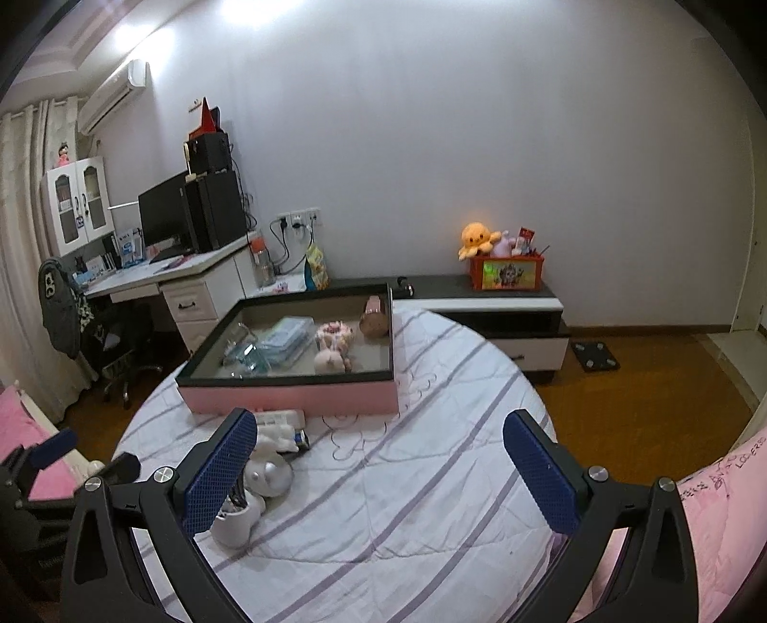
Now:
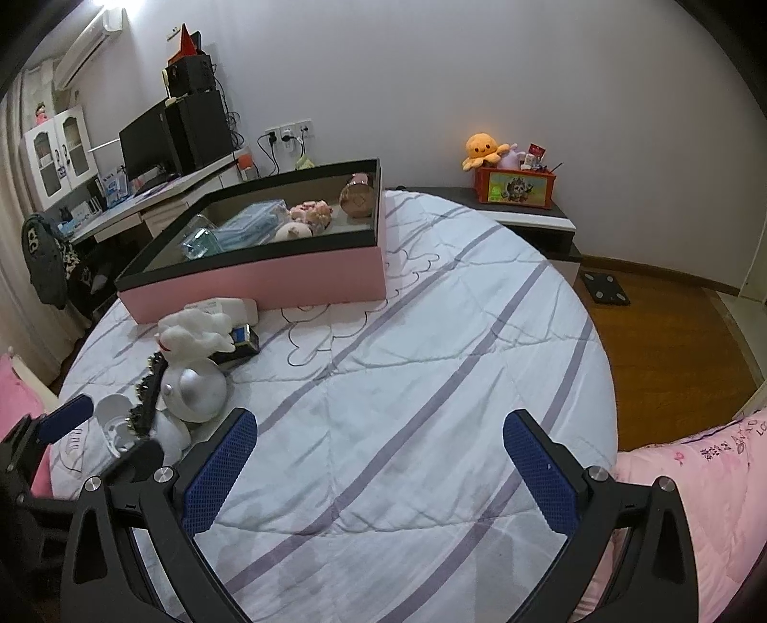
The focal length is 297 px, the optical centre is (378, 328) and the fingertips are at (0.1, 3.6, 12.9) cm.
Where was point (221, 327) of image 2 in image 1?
[288, 434]
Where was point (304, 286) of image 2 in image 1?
[339, 403]
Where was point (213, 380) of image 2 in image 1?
[284, 469]
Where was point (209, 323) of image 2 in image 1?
[280, 432]
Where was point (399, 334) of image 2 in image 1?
[408, 439]
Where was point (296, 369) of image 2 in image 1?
[340, 462]
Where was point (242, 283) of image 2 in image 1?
[292, 398]
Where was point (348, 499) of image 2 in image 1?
[381, 540]
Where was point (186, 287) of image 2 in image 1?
[242, 395]
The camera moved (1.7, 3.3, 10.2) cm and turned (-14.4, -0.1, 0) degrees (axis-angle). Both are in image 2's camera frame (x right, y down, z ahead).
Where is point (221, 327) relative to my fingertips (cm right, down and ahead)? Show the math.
In image 1: (288, 434)
Lens distortion: too large to triangulate
Depth ~ 16.6 cm
Right of the camera ~ -9.7 cm
Down from the camera ~ -0.1 cm
Offset = (right, down, depth) - fingertips = (-9.7, -0.1, 16.6) - (0.1, 3.6, 12.9) = (-9.8, -3.7, 3.7) cm
Between the fingers? no
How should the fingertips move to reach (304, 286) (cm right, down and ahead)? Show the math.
In image 1: (339, 403)
Lens distortion: too large to triangulate
Depth ~ 22.0 cm
Right of the camera = (x - centre x) * depth / focal length = (304 - 378) * 22.0 / 297 = -5.5 cm
Down from the camera = (y - centre y) * depth / focal length = (286 - 328) * 22.0 / 297 = -3.1 cm
Offset = (right, down, depth) - fingertips = (-5.5, -3.1, 22.0) - (0.1, 3.6, 12.9) = (-5.6, -6.7, 9.1) cm
Between the fingers? no
